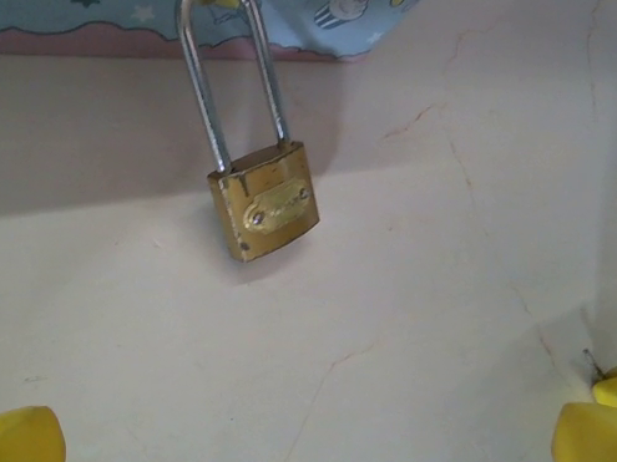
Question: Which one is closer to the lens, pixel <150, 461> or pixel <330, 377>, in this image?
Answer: Pixel <150, 461>.

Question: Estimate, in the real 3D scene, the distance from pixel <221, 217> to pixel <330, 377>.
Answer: 60 millimetres.

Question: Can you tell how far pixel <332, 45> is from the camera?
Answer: 176 millimetres.

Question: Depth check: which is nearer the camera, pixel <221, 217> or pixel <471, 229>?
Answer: Pixel <221, 217>.

